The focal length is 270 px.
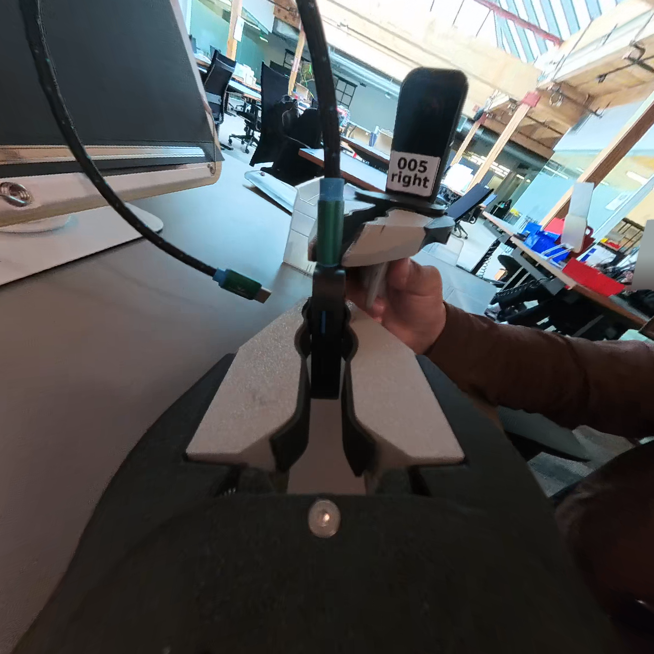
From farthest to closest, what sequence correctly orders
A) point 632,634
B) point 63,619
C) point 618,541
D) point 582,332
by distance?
1. point 582,332
2. point 618,541
3. point 632,634
4. point 63,619

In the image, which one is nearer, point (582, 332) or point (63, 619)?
point (63, 619)

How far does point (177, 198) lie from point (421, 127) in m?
0.378

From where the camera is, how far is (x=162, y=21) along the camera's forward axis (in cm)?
24.4

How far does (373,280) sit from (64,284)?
0.249 meters

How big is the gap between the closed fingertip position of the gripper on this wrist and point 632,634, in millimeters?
400

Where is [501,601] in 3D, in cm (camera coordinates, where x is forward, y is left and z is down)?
(4.1, -2.6, 4.1)

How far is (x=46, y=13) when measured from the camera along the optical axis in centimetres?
16.1

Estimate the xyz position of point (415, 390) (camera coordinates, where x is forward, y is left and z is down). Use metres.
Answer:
(0.081, -0.026, 0.019)

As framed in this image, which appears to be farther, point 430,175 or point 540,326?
point 540,326

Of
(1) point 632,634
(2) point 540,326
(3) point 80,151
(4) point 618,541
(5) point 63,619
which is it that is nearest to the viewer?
(5) point 63,619

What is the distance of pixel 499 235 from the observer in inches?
118.11

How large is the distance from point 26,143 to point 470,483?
0.824 feet

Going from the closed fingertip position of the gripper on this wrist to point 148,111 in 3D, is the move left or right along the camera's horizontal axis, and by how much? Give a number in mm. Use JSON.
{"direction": "left", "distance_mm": 147}

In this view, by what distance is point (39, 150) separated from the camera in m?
0.154

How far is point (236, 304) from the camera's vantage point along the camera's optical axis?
28.7 cm

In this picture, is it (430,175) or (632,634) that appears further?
(632,634)

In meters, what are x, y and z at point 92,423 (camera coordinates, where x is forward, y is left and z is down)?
(0.158, 0.135, 0.056)

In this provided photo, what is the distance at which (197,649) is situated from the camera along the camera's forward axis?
1.46 inches

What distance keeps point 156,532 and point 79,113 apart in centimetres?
24.9

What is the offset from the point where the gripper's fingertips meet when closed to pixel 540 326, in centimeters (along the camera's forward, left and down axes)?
(239.3, -198.4, 1.3)

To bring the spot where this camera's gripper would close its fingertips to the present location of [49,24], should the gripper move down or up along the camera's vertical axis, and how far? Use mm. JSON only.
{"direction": "up", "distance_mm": 164}

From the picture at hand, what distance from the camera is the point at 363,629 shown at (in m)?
0.038

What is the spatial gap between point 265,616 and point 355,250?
0.114 meters

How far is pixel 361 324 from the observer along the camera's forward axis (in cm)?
11.0

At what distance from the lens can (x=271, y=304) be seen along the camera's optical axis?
0.311 metres

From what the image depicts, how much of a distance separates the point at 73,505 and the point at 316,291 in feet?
0.505
